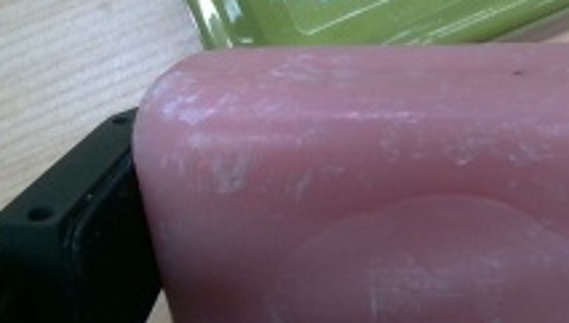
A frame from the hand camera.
How much more distant from the viewpoint is the spot at pixel (x=236, y=14) than the pink soap bar at (x=452, y=222) in centimetres? Number only.
=> 6.0
Tell me how far into the scene the spot at pixel (x=46, y=230) sits, measured from the camera. Answer in centimetres. Number only.
=> 6.8
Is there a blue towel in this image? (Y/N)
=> N
